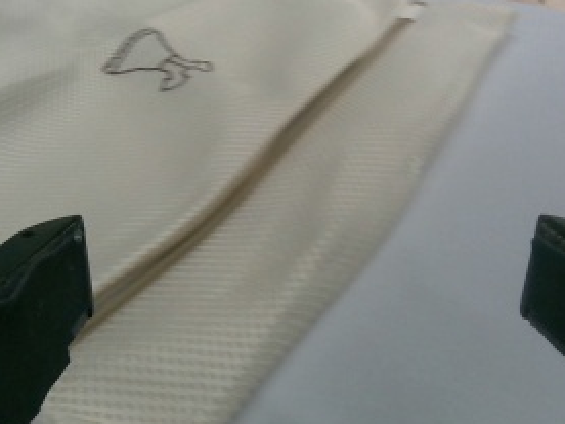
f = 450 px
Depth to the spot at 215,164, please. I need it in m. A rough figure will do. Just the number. 0.23
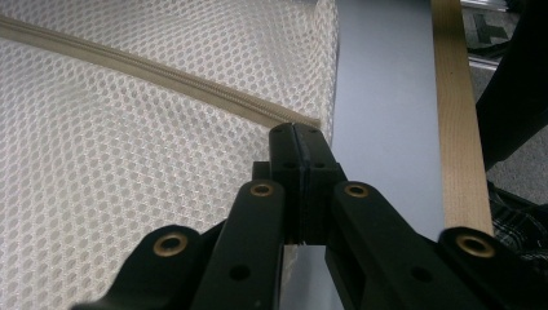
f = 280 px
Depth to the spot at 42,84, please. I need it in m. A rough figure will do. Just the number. 0.11
